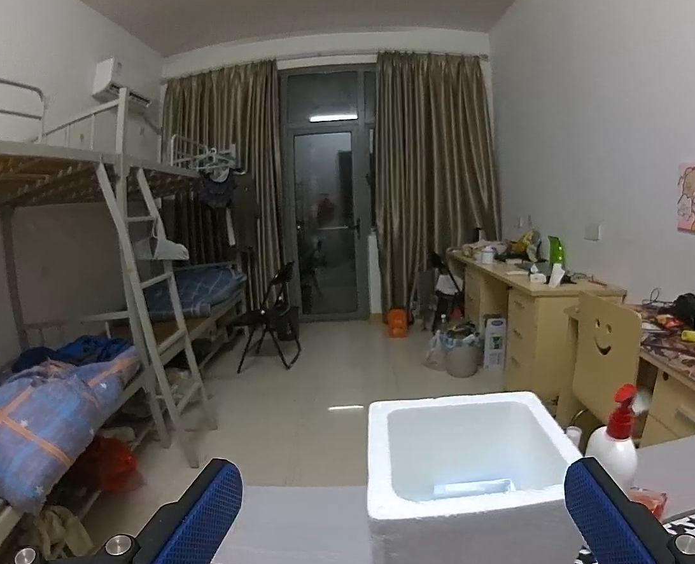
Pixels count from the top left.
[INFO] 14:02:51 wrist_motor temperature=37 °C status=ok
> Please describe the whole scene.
A shared bedroom has metal bunk beds with a ladder along the left wall and cluttered wooden desks along the right. At the far end, long curtains hang on both sides of a glass door, with a dark folding chair nearby. In front, an open white foam box sits on a table beside a white bottle with a red pump top, between two blue gripper jaws.
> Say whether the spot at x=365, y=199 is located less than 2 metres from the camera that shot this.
no
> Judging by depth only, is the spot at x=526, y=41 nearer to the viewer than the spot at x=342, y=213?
yes
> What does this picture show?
It shows a dorm-style room with metal bunk beds on one side and wooden desks on the other, seen past the blue jaws of a gripper.
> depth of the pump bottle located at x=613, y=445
about 0.28 metres
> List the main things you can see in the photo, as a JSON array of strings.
["bunk beds", "ladder", "bedding", "curtains", "glass door", "air conditioner", "folding chair", "wooden desks", "chair with a smiling face cut-out", "white foam box", "white bottle with a red pump top", "waste bin", "red bag", "blue gripper jaws"]
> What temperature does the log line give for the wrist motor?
The log gives a wrist motor temperature of 37 °C.
